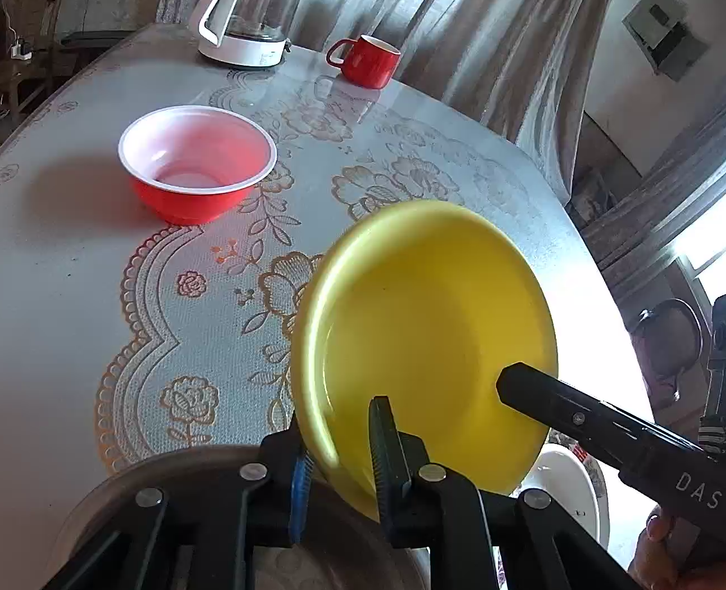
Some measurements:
Who's closer to the camera, pixel column 251, row 36 or pixel column 337, row 30? pixel column 251, row 36
The far-edge red ceramic mug @ column 366, row 62 or the tilted shallow yellow plastic plate @ column 429, row 338: which one is nearer the camera? tilted shallow yellow plastic plate
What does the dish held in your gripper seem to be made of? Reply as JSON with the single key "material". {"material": "plastic"}
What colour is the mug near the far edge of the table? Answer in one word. Red
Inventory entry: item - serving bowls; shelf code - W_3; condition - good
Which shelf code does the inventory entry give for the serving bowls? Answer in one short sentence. The shelf code for the serving bowls is W_3.
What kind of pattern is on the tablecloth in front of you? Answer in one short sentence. The tablecloth has a pattern of flowers and leaves.
